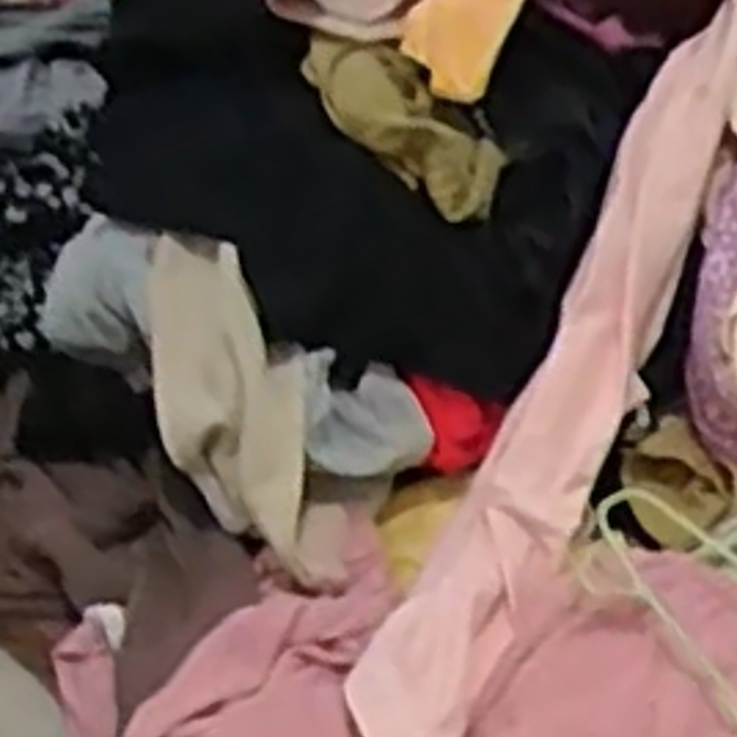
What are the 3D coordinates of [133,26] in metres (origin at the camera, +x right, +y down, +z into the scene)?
(-0.135, -0.198, 0.911)

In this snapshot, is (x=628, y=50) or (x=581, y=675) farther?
(x=628, y=50)

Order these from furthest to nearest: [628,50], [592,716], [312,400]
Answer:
1. [628,50]
2. [312,400]
3. [592,716]

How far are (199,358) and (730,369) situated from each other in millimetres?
288

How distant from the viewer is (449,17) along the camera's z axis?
2.856ft

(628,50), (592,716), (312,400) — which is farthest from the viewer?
(628,50)

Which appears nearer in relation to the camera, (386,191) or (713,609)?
(713,609)

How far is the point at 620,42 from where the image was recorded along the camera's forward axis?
890 millimetres

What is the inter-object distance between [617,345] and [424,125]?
0.516 ft

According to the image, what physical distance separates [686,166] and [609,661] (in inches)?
12.38

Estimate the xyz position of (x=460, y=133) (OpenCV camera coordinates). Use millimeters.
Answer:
(51, -130, 854)

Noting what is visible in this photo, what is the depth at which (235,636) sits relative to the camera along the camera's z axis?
73.1 cm

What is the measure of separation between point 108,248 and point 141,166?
91 millimetres

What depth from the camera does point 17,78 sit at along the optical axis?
3.928 feet

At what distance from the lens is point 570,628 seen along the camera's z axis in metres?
0.74

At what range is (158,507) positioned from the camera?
0.88m

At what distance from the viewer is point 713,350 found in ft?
2.77

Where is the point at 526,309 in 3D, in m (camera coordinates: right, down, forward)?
(0.087, -0.032, 0.843)

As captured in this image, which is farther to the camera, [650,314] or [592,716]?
[650,314]

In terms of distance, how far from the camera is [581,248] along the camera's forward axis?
2.824 feet

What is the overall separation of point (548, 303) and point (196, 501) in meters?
0.23

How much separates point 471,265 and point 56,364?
272 mm

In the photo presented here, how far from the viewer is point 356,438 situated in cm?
83.5
